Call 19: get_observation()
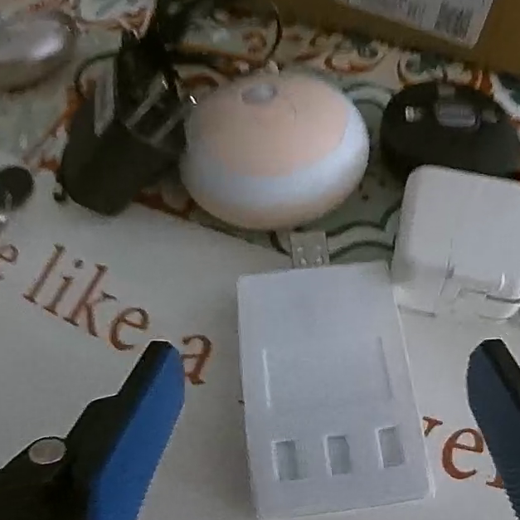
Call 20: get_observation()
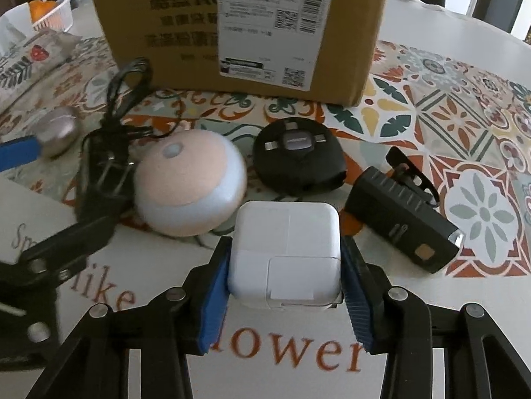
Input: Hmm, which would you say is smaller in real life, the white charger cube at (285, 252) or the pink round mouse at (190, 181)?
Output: the white charger cube
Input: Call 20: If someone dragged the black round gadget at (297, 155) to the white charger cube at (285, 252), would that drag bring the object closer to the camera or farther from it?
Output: closer
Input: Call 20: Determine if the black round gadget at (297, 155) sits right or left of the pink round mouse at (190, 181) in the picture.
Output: right
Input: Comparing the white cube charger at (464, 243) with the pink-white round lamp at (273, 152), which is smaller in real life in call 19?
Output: the white cube charger
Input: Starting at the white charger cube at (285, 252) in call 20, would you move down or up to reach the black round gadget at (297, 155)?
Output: up
